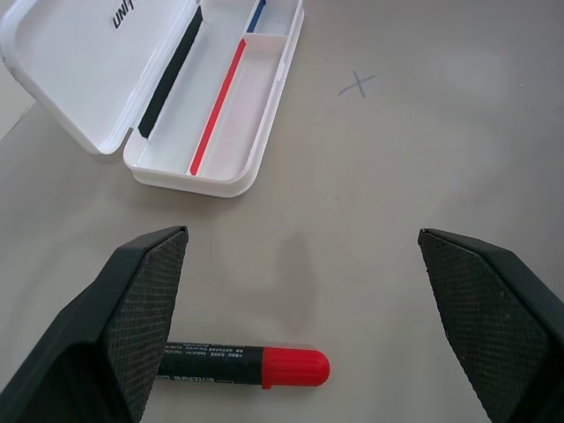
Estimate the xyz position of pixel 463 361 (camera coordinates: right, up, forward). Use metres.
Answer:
(0.043, -0.035, 0.081)

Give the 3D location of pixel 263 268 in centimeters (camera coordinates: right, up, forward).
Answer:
(-1.1, -3.2, 19.9)

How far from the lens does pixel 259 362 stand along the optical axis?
0.17 m

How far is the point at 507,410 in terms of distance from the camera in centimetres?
6.6

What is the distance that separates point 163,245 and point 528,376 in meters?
0.08

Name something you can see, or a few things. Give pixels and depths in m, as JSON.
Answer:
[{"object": "red cap", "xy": [295, 367], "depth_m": 0.165}]

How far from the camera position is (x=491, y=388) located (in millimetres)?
70

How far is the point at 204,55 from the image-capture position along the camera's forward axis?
0.28 metres

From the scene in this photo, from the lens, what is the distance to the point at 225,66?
277mm

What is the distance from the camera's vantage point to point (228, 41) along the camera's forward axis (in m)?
0.29

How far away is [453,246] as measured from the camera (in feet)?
0.28

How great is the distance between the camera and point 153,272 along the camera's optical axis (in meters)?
0.08

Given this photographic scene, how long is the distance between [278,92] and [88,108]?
12.5 cm

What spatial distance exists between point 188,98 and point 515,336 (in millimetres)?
259

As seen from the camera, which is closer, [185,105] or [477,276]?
[477,276]

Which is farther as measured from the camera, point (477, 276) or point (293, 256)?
point (293, 256)

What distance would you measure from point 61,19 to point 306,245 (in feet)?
0.56

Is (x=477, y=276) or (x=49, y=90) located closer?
(x=477, y=276)
